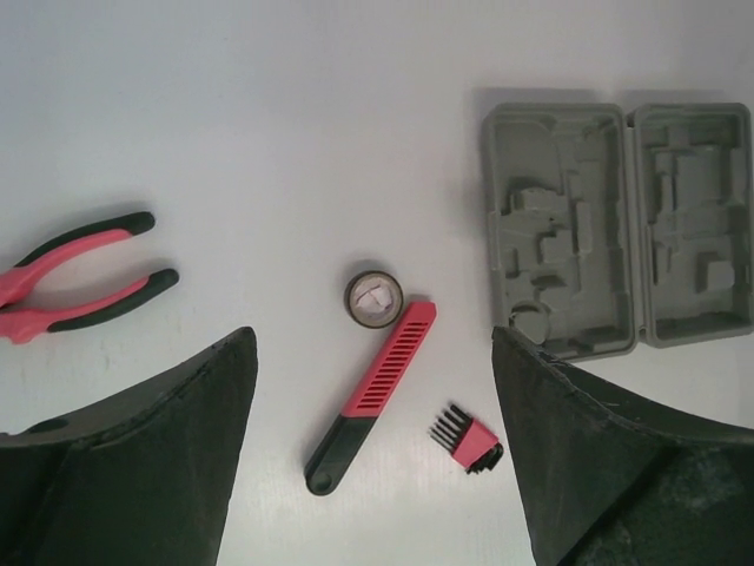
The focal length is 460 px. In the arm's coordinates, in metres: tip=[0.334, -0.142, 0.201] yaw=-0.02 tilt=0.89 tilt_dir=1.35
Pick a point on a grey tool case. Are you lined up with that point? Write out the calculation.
Grey tool case: at (619, 215)
Where the gripper would land if lowered straight down: (315, 308)
Gap right in the picture ≈ 0.244 m
Gap up in the picture ≈ 0.071 m
Picture right, in the arm's axes = (cos(yaw), sin(yaw)) = (cos(-0.02), sin(-0.02)) = (1.000, -0.020)
Picture up, in the arm's axes = (-sin(yaw), cos(yaw)) = (0.020, 1.000)
Move = gap right · picture right + gap up · picture up = 0.244 · (1.000, -0.020) + 0.071 · (0.020, 1.000) = (0.245, 0.066) m
Target = tip + move = (0.334, -0.142) + (0.245, 0.066) = (0.579, -0.076) m
Distance to move = √(0.245² + 0.066²) = 0.254 m
Lined up (within 0.02 m)? 0.254 ≥ 0.02, so no
